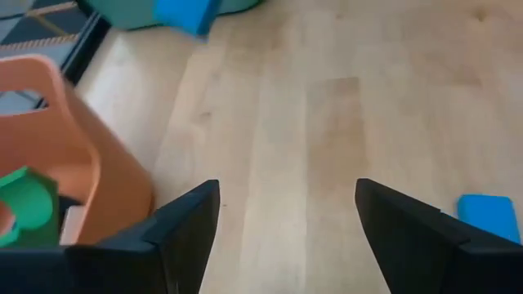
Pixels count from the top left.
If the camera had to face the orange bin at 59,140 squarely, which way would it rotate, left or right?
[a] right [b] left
[b]
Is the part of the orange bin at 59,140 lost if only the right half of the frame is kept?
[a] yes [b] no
[a]
